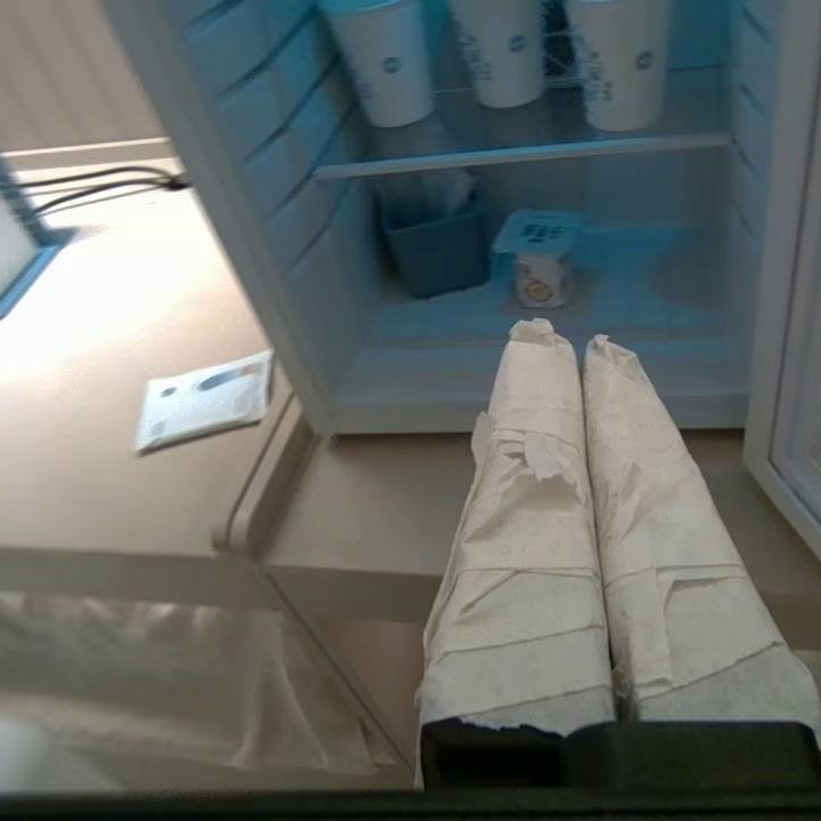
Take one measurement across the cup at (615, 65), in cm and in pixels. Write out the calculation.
Actual size ≈ 5.7 cm
Opposite edges: (577, 65), (666, 65)
Size in the image = 666 − 577 = 89 px
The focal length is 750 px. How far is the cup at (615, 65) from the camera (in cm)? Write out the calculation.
Distance from the camera = focal length × actual size ÷ size in the image = 750 × 5.7 ÷ 89 = 48.0 cm
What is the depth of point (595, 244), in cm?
67.4
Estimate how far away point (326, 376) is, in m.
0.58
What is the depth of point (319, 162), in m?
0.54
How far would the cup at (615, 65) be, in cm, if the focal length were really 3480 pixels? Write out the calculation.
Distance from the camera = focal length × actual size ÷ size in the image = 3480 × 5.7 ÷ 89 = 222.9 cm
